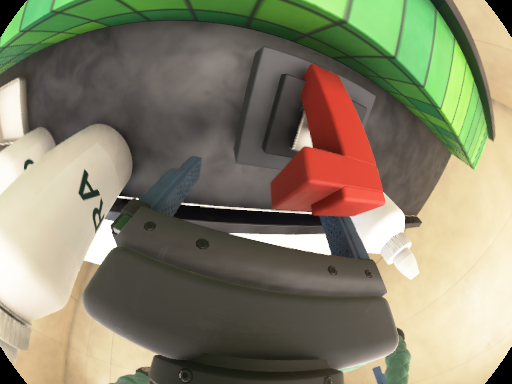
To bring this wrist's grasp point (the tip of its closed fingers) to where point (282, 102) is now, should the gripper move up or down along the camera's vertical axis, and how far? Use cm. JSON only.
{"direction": "up", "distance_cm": 6.4}

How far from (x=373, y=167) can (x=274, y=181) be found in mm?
58

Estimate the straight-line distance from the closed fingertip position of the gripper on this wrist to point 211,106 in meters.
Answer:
0.098

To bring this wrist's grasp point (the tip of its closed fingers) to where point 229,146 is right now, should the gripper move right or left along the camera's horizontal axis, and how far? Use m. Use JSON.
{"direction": "left", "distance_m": 0.036}

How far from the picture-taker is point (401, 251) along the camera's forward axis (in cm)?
13.9

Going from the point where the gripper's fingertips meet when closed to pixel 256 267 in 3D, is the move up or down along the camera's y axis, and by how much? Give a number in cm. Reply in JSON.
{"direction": "down", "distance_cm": 3.1}

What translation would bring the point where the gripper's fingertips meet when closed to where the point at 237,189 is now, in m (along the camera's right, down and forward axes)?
(-0.030, 0.003, 0.078)

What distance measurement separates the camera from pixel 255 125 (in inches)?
5.87

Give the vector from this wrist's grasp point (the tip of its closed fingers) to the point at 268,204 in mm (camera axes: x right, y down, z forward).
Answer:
(11, 23, 102)

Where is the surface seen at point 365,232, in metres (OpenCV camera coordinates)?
(0.120, 0.045, 0.169)

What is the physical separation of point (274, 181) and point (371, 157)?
0.194 feet

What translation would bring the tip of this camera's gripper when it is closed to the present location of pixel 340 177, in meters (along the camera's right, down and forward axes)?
(0.030, -0.001, -0.080)

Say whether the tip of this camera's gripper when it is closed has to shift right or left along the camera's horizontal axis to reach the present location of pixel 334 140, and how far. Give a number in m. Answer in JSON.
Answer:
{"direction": "right", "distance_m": 0.035}

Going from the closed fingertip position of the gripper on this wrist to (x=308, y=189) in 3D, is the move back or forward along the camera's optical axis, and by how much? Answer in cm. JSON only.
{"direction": "back", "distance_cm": 7.9}

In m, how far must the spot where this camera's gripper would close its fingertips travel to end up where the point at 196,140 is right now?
0.093

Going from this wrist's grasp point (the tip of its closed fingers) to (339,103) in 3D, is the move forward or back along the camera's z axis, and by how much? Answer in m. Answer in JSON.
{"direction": "back", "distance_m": 0.056}

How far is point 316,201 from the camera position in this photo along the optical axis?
9.0cm

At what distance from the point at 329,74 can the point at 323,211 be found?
0.106 meters

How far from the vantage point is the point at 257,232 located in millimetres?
240

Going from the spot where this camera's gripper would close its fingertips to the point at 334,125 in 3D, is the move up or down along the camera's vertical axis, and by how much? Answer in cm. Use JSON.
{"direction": "up", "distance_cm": 3.1}
